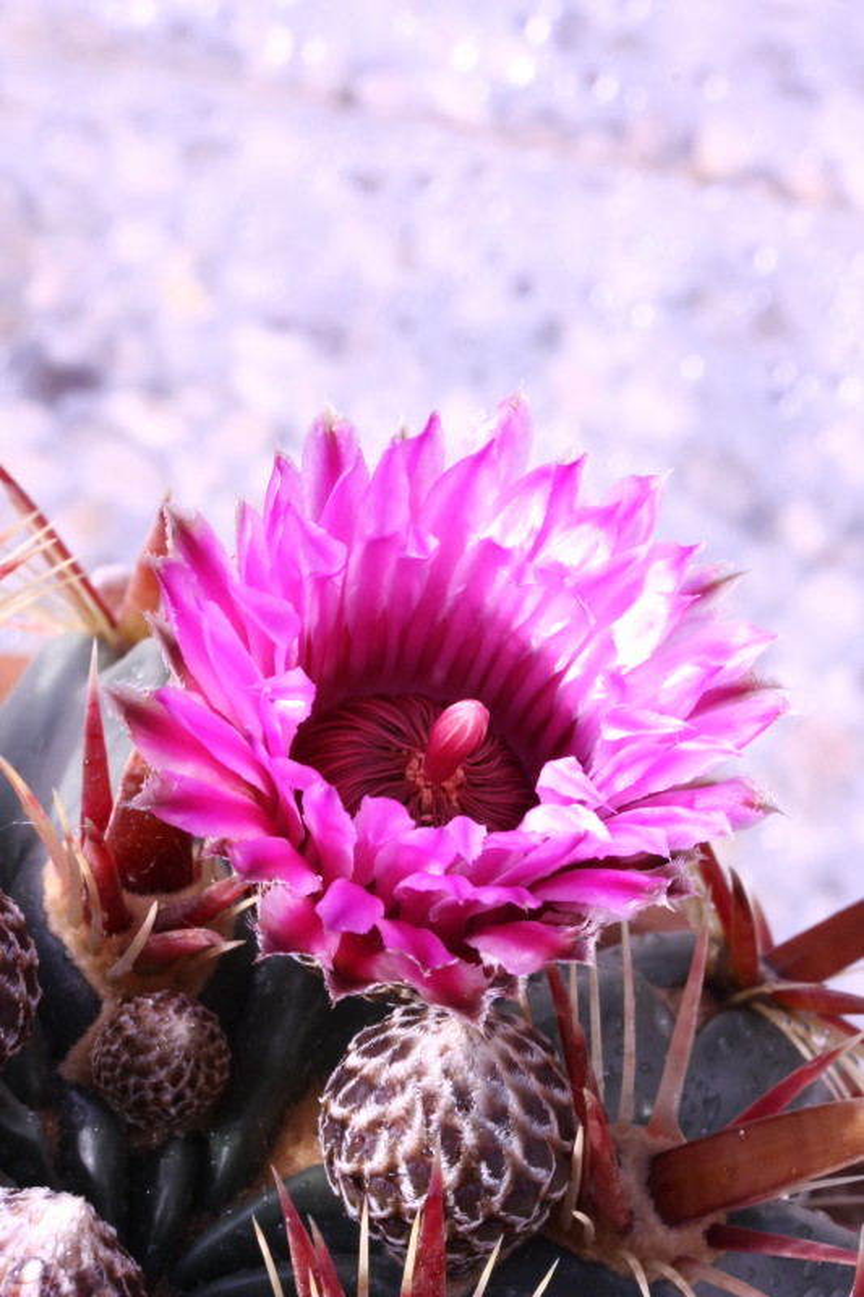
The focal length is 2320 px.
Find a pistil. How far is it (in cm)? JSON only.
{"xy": [454, 740], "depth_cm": 15.3}
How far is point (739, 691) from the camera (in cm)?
15.0
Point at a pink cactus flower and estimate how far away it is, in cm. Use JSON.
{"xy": [446, 709], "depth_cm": 15.9}
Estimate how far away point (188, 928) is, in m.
0.160
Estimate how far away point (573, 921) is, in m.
0.140
